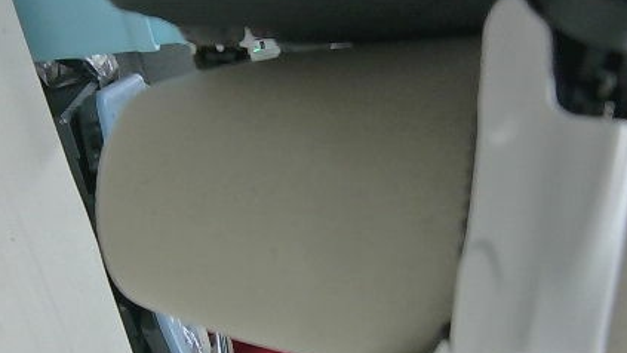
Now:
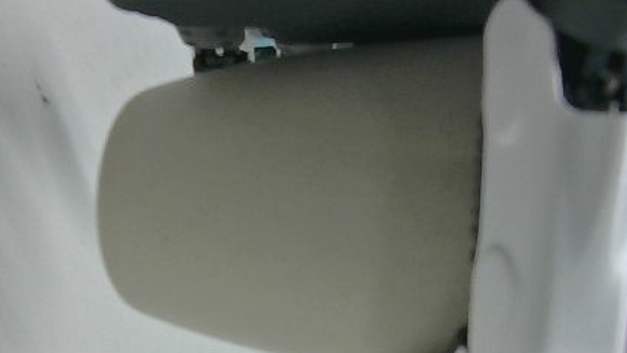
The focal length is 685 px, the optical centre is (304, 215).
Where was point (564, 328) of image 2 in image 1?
moved
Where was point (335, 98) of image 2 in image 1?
moved
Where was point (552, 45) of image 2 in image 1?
on the gripper
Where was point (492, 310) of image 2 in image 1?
moved
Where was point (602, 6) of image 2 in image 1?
on the gripper
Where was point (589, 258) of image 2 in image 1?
moved
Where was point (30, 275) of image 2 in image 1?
out of view
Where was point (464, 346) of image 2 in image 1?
on the gripper
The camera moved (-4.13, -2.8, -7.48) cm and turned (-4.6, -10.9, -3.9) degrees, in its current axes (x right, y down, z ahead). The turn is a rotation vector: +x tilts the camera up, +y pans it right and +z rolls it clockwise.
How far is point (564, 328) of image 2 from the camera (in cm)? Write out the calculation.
Same point in image 1: it moved, so can't triangulate
Depth by eye ~ 7.8 cm
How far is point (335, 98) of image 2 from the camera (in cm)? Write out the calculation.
Same point in image 1: it moved, so can't triangulate
Depth by eye ~ 11.2 cm
